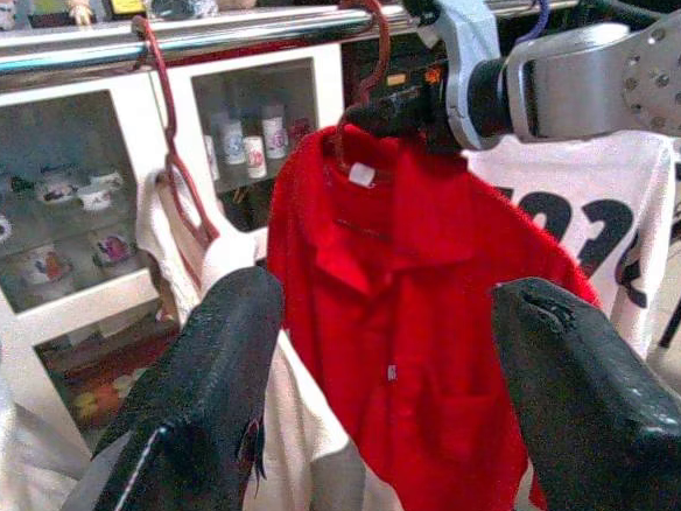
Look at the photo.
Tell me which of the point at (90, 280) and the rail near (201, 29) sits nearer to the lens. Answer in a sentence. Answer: The rail near (201, 29) is closest.
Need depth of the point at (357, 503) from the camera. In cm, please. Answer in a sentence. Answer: The camera is 25.6 cm from the point at (357, 503).
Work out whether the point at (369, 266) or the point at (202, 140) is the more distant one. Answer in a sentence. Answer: The point at (202, 140) is further.
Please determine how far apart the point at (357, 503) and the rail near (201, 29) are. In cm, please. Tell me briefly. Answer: Just about 28.6 cm.
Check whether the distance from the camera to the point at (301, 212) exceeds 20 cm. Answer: Yes.
